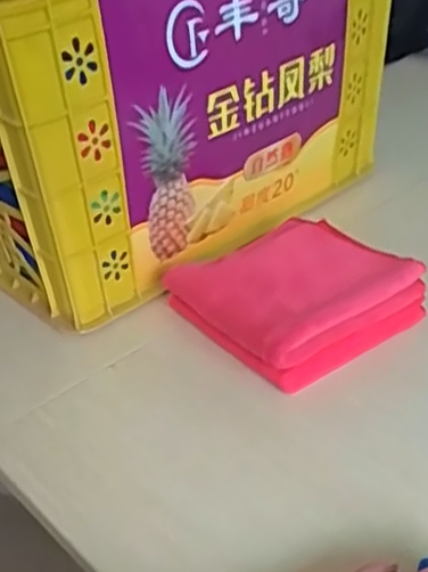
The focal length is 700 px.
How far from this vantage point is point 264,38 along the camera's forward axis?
2.376 ft

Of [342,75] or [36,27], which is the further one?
[342,75]

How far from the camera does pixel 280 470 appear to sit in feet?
1.689

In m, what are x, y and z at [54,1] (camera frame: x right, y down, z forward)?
(-0.119, -0.202, 0.563)

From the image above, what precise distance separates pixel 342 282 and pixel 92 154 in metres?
0.241

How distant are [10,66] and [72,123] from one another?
6.3 cm

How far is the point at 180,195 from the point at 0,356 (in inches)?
9.29

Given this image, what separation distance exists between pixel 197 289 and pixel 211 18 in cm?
22.9

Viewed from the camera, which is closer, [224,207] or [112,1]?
[112,1]

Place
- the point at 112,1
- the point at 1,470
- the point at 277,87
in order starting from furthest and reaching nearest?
the point at 277,87, the point at 112,1, the point at 1,470

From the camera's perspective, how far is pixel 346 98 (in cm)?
85.0

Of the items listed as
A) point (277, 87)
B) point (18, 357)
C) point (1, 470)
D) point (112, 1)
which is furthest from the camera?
point (277, 87)

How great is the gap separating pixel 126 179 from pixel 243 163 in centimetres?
15.3

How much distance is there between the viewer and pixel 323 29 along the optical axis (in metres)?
0.781

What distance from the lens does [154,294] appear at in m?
0.730

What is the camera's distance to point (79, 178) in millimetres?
626

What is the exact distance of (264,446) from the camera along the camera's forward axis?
54.1cm

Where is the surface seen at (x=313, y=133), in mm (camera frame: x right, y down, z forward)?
(109, -161, 830)

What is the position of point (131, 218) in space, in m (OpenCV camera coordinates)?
(-0.078, -0.059, 0.677)

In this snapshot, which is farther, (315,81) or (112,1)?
(315,81)

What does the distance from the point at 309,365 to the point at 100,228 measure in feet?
0.759

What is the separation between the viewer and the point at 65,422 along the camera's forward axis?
1.964 ft

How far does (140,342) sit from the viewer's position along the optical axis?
66.8 cm
